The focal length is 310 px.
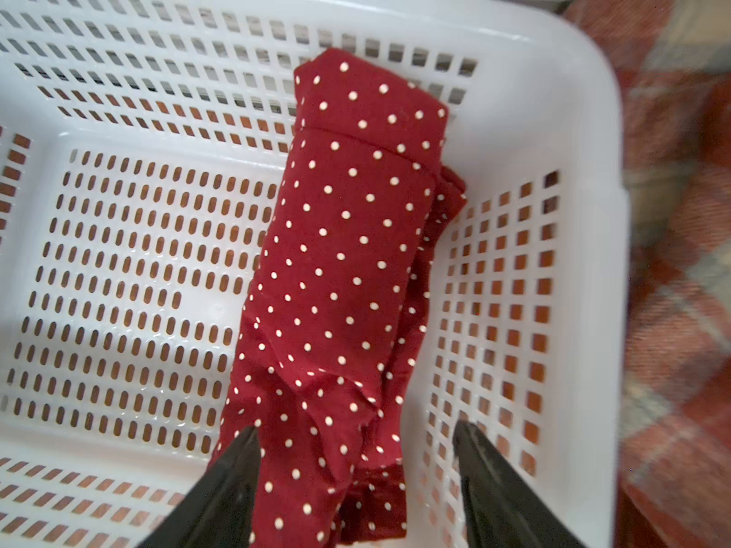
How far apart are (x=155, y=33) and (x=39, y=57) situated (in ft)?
0.266

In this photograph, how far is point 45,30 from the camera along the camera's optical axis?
0.150 m

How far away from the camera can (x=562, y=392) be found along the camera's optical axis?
0.345 ft

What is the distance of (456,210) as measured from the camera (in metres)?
0.182

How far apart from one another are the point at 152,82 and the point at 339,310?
15.9cm

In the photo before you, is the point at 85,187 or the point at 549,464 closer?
the point at 549,464

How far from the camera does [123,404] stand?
0.663 ft

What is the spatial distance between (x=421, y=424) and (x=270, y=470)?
10.0 cm

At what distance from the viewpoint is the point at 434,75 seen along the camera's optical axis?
0.465 ft

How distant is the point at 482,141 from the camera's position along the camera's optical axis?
16.6 cm

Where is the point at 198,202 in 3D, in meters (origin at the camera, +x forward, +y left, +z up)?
(0.212, 0.115, 0.046)

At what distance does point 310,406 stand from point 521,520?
10.4cm

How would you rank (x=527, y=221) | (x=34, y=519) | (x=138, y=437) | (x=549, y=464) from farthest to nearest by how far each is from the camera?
(x=138, y=437) → (x=34, y=519) → (x=527, y=221) → (x=549, y=464)

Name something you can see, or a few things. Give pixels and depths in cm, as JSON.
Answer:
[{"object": "dark red polka-dot skirt", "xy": [346, 266], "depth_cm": 14.8}, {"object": "white plastic lattice basket", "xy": [599, 142], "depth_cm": 10.8}]

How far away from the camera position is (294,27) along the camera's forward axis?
134mm

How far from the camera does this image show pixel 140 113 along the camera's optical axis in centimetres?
19.3

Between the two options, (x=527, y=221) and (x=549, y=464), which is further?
(x=527, y=221)

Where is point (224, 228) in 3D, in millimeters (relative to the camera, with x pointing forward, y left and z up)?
(210, 96, 29)
